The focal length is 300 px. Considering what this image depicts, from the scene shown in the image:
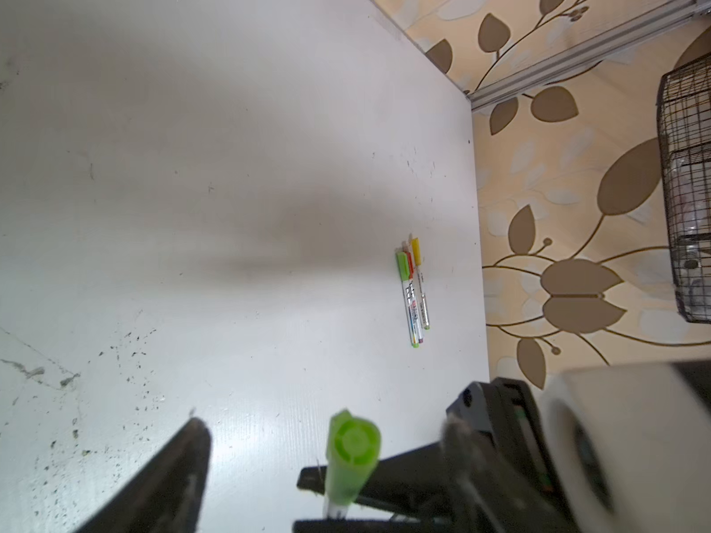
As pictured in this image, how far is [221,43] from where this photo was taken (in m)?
0.258

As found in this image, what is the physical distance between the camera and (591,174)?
66.3cm

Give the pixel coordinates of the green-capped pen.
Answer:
(352,455)

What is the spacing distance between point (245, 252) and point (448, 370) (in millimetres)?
442

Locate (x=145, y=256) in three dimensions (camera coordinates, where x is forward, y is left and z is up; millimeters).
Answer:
(202, 153, 6)

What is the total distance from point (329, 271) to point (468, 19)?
520mm

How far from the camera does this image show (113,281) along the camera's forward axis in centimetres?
18.7

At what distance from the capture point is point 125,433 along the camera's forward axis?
187mm

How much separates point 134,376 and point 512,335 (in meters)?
0.768

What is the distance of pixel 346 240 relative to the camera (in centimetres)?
37.0

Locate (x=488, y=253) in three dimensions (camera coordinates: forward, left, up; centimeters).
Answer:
(78.1, -32.9, 3.0)

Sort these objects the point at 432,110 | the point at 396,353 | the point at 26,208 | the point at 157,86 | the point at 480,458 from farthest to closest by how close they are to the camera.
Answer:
the point at 432,110
the point at 396,353
the point at 157,86
the point at 26,208
the point at 480,458

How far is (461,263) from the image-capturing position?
0.635 m

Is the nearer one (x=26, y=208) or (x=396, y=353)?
(x=26, y=208)

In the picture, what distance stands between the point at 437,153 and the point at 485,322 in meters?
0.424

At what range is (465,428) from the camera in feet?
0.294

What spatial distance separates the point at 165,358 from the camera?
208 millimetres

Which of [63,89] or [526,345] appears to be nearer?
[63,89]
